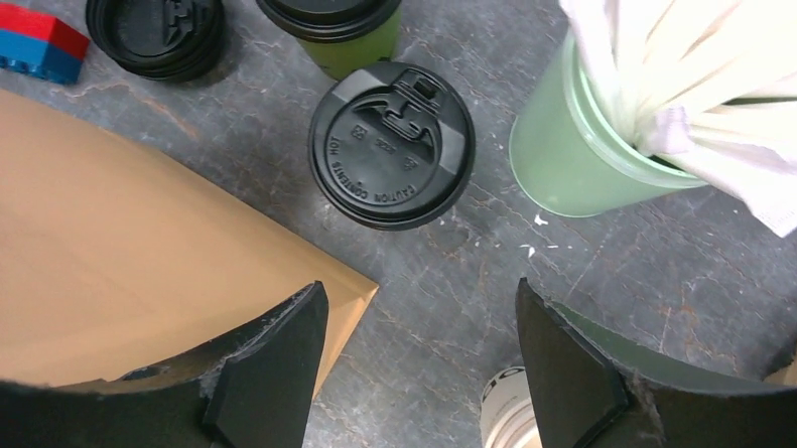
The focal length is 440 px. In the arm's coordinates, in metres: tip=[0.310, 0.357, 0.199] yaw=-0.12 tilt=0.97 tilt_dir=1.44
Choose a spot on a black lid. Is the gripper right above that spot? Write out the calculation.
Black lid: at (393, 130)
Going straight down, the gripper lands at: (418, 283)
Offset right in the image ≈ -0.014 m
Offset up in the image ≈ 0.081 m
Image right, in the arm's axes = (cos(yaw), sin(yaw)) = (cos(-0.12), sin(-0.12)) = (0.993, -0.120)
Image up, in the arm's axes = (-sin(yaw), cos(yaw)) = (0.120, 0.993)
Move = offset right × image right + offset up × image up = -0.014 × (0.993, -0.120) + 0.081 × (0.120, 0.993) = (-0.004, 0.082) m
Target = tip + move = (0.310, 0.357) + (-0.004, 0.082) = (0.306, 0.439) m
Distance to move = √((-0.004)² + 0.082²) = 0.082 m
Lined up (within 0.02 m)? 0.082 ≥ 0.02, so no
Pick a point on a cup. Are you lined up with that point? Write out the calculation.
Cup: at (343, 29)
Going straight down, the gripper lands at: (418, 283)
Offset right in the image ≈ -0.042 m
Offset up in the image ≈ 0.138 m
Image right, in the arm's axes = (cos(yaw), sin(yaw)) = (cos(-0.12), sin(-0.12)) = (0.993, -0.120)
Image up, in the arm's axes = (-sin(yaw), cos(yaw)) = (0.120, 0.993)
Move = offset right × image right + offset up × image up = -0.042 × (0.993, -0.120) + 0.138 × (0.120, 0.993) = (-0.025, 0.142) m
Target = tip + move = (0.310, 0.357) + (-0.025, 0.142) = (0.285, 0.499) m
Distance to move = √((-0.025)² + 0.142²) = 0.144 m
Lined up (within 0.02 m)? 0.144 ≥ 0.02, so no
